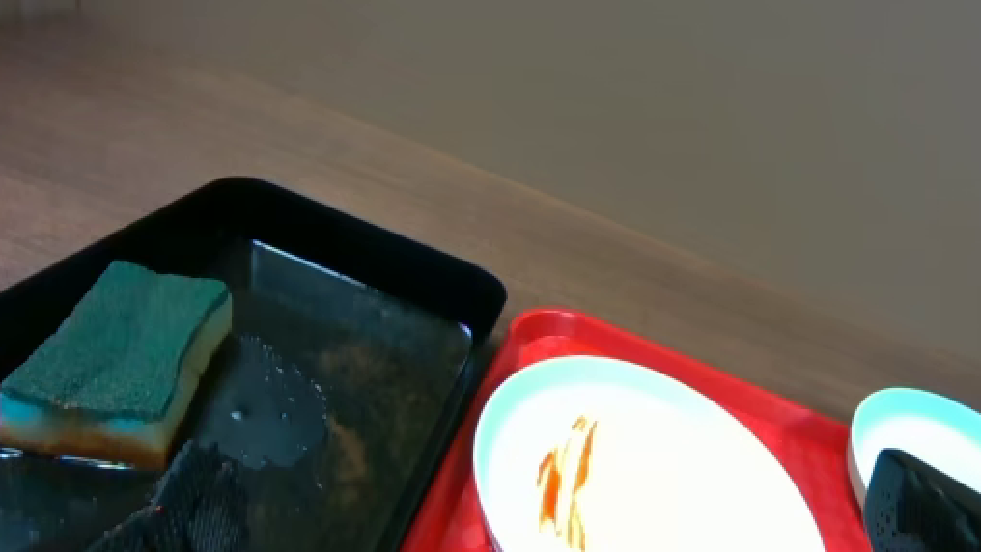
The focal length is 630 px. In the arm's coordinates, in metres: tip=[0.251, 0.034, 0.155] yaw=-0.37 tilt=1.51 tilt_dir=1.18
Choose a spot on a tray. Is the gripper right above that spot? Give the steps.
Tray: pixel (443, 518)
Where the gripper would land: below the picture
Error right in the picture ≈ 0.008 m
Error up in the picture ≈ 0.113 m
Picture right, in the arm's axes = (cos(yaw), sin(yaw)) = (cos(-0.37), sin(-0.37)) = (0.932, -0.362)
Picture up, in the arm's axes = (-sin(yaw), cos(yaw)) = (0.362, 0.932)
Move = error right × picture right + error up × picture up = 0.008 × (0.932, -0.362) + 0.113 × (0.362, 0.932) = (0.048, 0.102) m
Goal = tip + move = (0.251, 0.034) + (0.048, 0.102) = (0.299, 0.136) m
Distance to move = √(0.048² + 0.102²) = 0.113 m
Lined up (within 0.02 m)? 0.113 ≥ 0.02, so no
